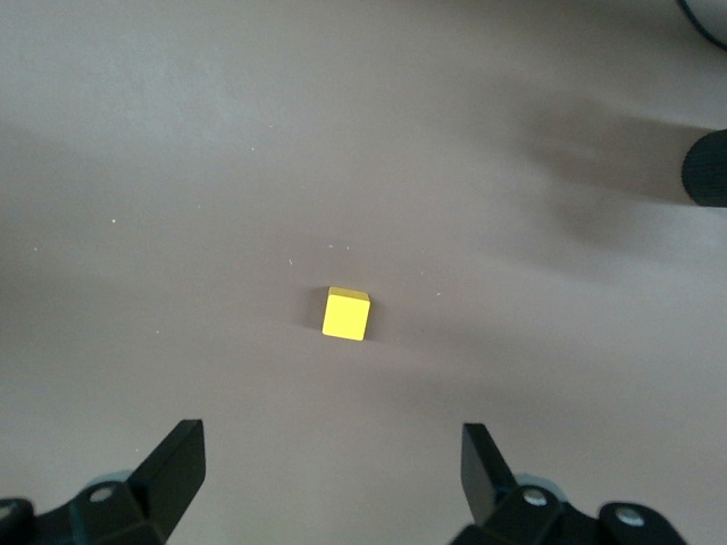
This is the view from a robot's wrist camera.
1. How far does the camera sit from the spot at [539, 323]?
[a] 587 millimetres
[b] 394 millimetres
a
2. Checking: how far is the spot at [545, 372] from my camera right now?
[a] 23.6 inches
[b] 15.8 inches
a
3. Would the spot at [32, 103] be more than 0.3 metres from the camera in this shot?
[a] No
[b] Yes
b
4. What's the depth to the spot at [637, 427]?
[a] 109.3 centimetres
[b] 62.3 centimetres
b
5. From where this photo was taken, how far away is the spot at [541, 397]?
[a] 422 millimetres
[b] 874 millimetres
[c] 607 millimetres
c
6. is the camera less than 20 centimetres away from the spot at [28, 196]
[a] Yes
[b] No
b
